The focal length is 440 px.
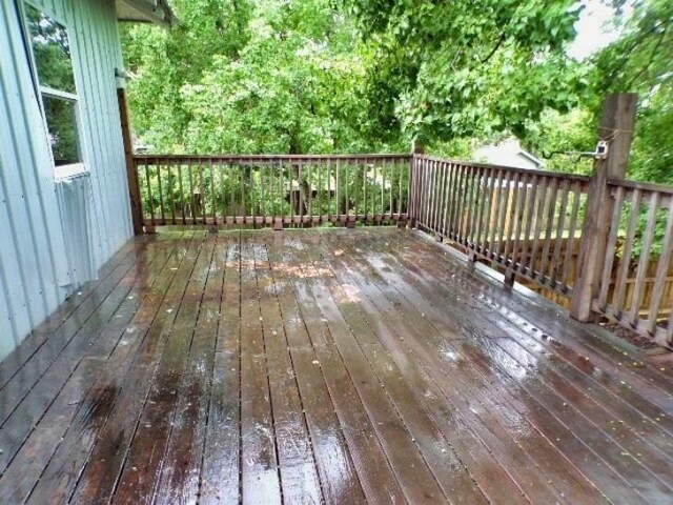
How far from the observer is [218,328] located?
2791 mm

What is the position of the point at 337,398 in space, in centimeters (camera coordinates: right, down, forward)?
(0, 68, 205)

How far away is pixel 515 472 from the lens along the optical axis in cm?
159

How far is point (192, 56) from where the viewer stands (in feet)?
30.1

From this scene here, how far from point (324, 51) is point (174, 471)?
23.8ft

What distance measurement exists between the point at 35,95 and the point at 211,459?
2695 millimetres

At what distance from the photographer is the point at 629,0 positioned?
152 inches

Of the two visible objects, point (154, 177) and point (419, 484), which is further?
point (154, 177)

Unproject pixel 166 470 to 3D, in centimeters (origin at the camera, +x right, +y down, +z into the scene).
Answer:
(-62, 79, 158)

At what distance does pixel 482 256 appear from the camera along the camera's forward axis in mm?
4086

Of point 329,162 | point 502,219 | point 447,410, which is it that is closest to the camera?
point 447,410

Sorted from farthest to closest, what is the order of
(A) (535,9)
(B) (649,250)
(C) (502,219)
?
(C) (502,219) > (A) (535,9) > (B) (649,250)

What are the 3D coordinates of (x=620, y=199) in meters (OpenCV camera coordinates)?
(1.70, -0.32, 2.61)

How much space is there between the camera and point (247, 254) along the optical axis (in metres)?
4.64

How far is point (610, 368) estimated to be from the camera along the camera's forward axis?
235 centimetres

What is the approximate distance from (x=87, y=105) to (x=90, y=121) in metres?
0.14

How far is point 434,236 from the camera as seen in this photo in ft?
17.4

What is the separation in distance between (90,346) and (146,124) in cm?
817

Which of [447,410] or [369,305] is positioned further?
[369,305]

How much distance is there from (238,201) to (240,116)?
4.82 ft

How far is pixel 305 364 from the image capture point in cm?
236

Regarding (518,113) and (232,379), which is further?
(518,113)

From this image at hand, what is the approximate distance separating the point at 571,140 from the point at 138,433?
296 inches
